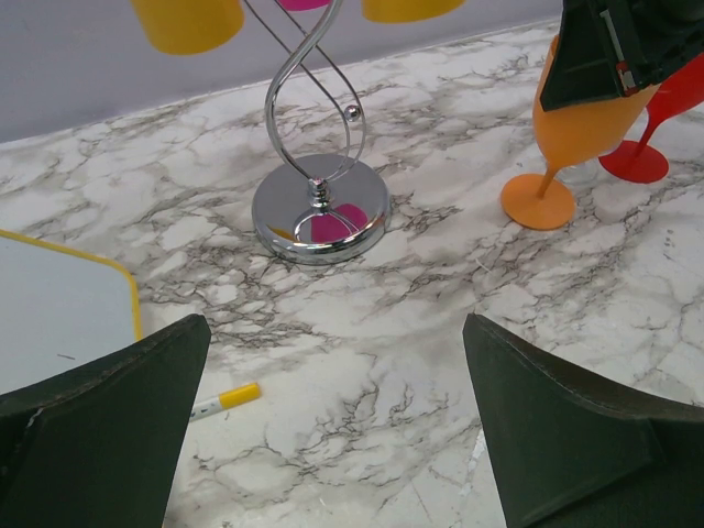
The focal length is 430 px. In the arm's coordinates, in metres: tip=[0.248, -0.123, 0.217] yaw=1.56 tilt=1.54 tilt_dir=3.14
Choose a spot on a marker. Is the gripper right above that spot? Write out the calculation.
Marker: pixel (248, 393)
Going straight down, the gripper lands at: (355, 472)
Error right in the picture ≈ -0.086 m
Error up in the picture ≈ 0.057 m
Picture right, in the arm's axes = (cos(yaw), sin(yaw)) = (cos(1.56), sin(1.56)) = (0.011, 1.000)
Picture up, in the arm's axes = (-sin(yaw), cos(yaw)) = (-1.000, 0.011)
Move = error right × picture right + error up × picture up = -0.086 × (0.011, 1.000) + 0.057 × (-1.000, 0.011) = (-0.058, -0.085) m
Target = tip + move = (0.248, -0.123) + (-0.058, -0.085) = (0.190, -0.208) m
Distance to move = √((-0.058)² + (-0.085)²) = 0.103 m
Lined up (within 0.02 m)? 0.103 ≥ 0.02, so no
